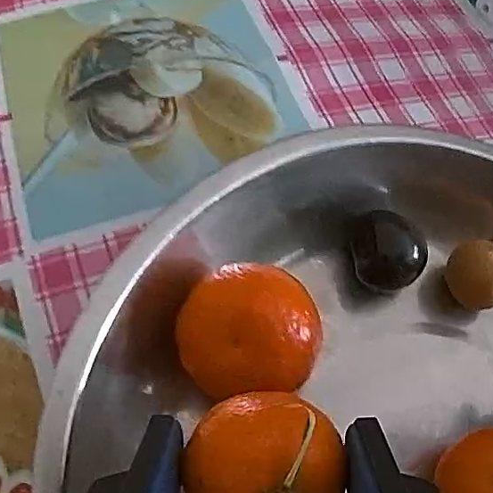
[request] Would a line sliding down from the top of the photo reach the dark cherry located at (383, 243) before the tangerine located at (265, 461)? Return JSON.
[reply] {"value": "yes"}
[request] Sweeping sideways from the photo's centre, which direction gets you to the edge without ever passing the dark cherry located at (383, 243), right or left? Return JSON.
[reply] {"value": "left"}
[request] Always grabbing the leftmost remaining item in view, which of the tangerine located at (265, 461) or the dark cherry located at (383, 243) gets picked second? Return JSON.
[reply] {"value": "the dark cherry"}
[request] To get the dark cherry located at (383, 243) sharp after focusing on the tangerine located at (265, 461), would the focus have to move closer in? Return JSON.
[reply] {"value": "no"}
